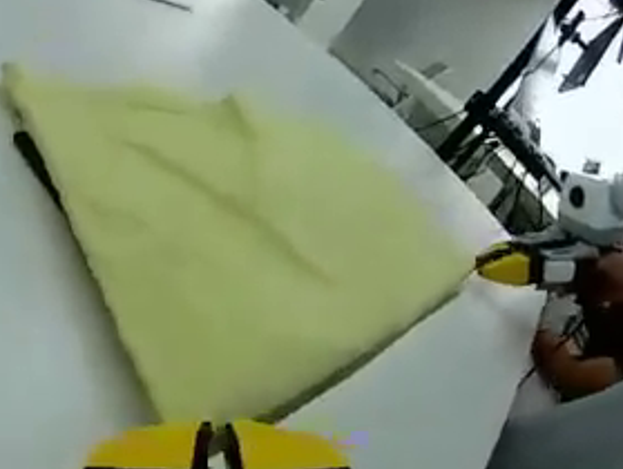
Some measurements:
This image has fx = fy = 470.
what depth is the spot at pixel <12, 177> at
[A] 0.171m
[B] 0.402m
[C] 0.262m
A
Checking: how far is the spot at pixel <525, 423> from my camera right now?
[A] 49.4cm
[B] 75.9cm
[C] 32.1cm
C
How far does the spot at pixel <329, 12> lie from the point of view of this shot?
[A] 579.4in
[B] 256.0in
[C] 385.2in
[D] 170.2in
D
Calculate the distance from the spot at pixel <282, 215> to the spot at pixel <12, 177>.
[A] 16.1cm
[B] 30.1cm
A
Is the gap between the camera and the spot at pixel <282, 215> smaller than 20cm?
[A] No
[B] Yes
A
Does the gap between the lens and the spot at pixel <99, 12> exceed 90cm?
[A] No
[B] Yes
A
